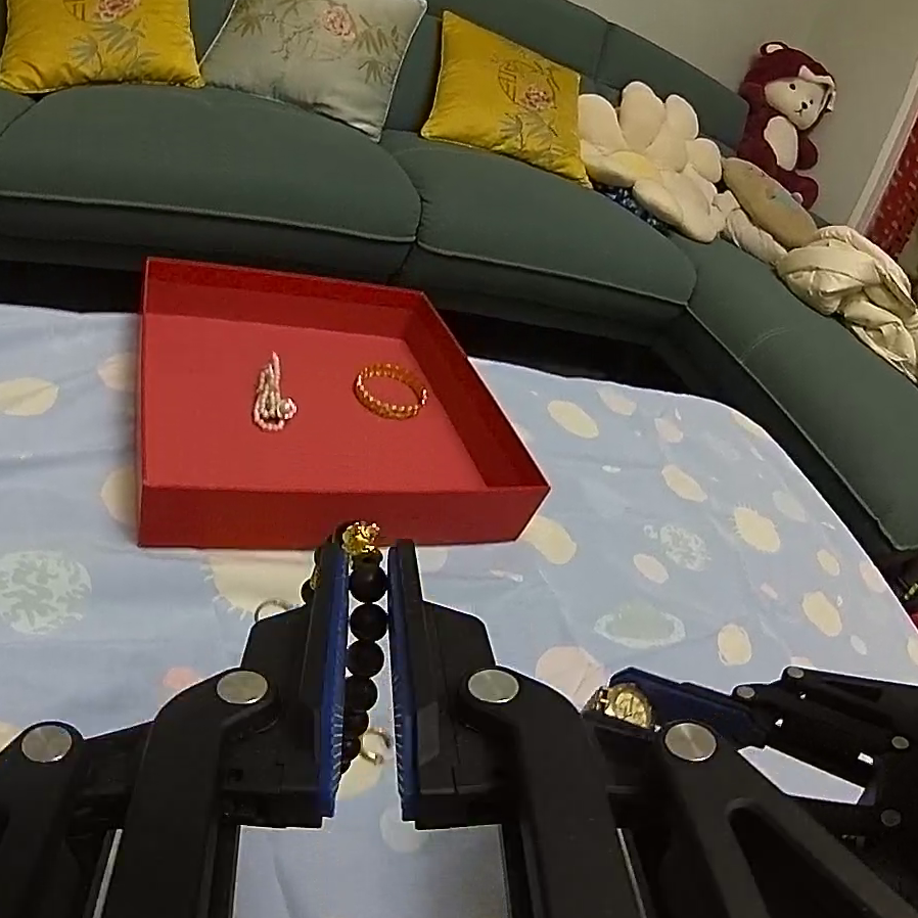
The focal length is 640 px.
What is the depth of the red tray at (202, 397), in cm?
43.6
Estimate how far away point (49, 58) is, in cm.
94.5
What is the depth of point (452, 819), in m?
0.065
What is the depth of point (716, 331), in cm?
119.4
